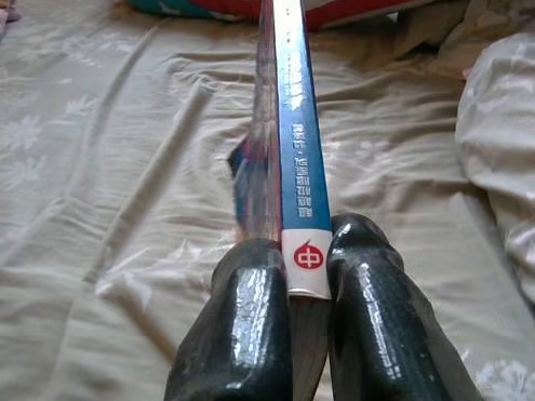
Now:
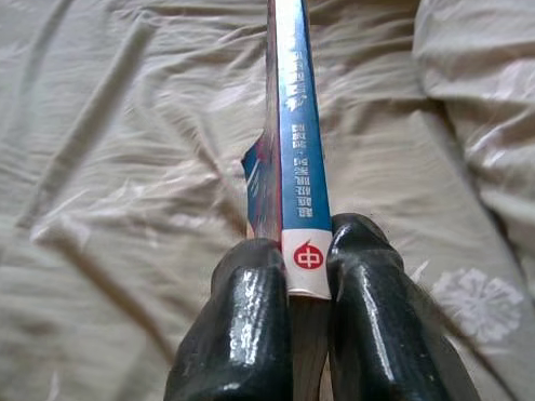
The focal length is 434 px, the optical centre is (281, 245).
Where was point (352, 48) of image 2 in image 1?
[396, 125]
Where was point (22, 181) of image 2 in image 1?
[87, 234]
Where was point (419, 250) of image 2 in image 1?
[462, 337]
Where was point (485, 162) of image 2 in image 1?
[528, 257]
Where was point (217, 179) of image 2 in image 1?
hidden
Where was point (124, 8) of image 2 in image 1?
[184, 70]
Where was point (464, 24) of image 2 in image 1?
[508, 120]
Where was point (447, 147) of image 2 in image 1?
[488, 232]
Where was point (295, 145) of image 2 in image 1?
moved
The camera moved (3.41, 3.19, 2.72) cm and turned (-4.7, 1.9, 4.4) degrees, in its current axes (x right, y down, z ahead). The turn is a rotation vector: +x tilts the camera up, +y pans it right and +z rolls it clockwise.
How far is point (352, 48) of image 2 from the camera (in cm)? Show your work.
Same point in image 1: (396, 125)
Lens distortion: small
Corrected for the turn = (396, 125) rotated by (4.7, -1.9, -4.4) degrees = (373, 79)
Shift in y = 79 - 48 = 31 px
Pixels from centre = 79 - 245 = -166 px
Depth = (focal length * move down - pixels from centre * move ahead) / shift = (434 * 3.19 - (-166) * 2.72) / 31 = (1384.46 - (-451.52)) / 31 = 1835.98 / 31 = 59.2 cm
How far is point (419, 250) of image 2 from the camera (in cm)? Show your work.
Same point in image 1: (462, 337)
Lens distortion: small
Corrected for the turn = (462, 337) rotated by (4.7, -1.9, -4.4) degrees = (448, 286)
Shift in y = 286 - 250 = 36 px
Pixels from centre = 286 - 245 = 41 px
Depth = (focal length * move down - pixels from centre * move ahead) / shift = (434 * 3.19 - 41 * 2.72) / 36 = (1384.46 - 111.52) / 36 = 1272.94 / 36 = 35.4 cm
